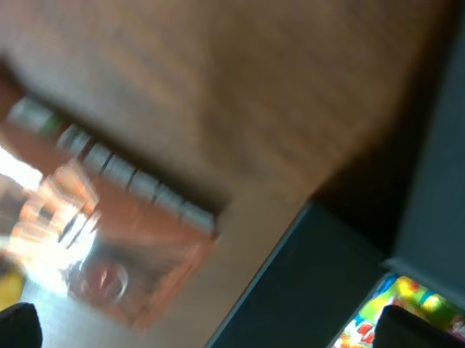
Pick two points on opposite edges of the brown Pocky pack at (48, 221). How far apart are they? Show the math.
Real span ≈ 7.8 cm
Endpoints: (23, 270), (93, 136)
Span in pixels = √((93 - 23)² + (270 - 136)²) = 151 px
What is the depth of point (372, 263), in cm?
16.7
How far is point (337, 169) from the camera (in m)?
0.21
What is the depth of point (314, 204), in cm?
22.0
